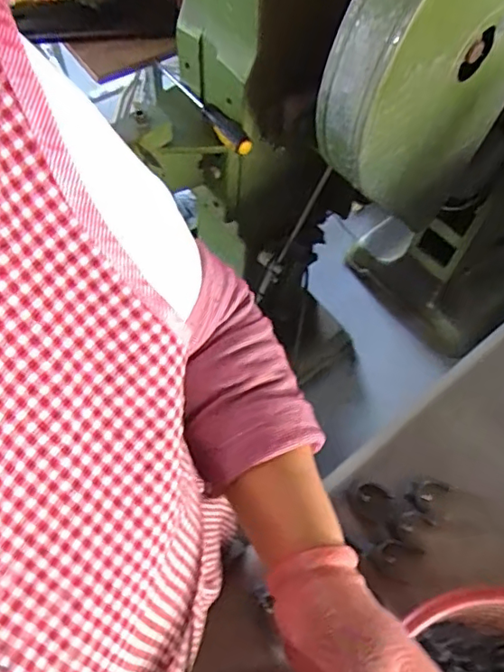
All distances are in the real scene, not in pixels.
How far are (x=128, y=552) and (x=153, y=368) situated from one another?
0.08m

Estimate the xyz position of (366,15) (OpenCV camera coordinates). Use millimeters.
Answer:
(117, -328, 561)

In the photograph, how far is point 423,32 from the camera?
1.898ft

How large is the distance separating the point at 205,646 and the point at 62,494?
0.43 meters

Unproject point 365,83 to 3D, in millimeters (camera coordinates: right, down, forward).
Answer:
(124, -276, 597)

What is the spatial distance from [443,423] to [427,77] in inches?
16.82

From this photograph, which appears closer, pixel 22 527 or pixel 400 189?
pixel 22 527

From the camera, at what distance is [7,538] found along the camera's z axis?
0.20m

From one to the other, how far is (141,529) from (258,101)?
2.371ft

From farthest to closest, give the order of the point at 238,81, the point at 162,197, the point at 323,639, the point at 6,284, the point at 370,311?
1. the point at 370,311
2. the point at 238,81
3. the point at 162,197
4. the point at 323,639
5. the point at 6,284

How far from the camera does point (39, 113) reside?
20.0 centimetres

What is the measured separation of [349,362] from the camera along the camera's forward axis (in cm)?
154.9

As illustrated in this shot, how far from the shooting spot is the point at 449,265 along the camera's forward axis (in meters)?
1.49

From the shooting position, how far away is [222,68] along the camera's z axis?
0.76 meters

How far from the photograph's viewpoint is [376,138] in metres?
0.66

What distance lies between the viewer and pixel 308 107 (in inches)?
30.09

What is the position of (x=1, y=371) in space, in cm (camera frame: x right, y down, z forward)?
(-9.2, 1.3, 20.0)

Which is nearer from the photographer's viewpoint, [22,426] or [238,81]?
[22,426]

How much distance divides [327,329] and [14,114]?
4.513 feet

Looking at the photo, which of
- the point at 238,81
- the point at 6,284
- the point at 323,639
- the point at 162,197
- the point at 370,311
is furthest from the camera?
the point at 370,311

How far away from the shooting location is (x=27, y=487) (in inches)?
8.15

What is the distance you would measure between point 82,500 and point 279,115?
714mm

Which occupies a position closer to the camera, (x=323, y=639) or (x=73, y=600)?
(x=73, y=600)
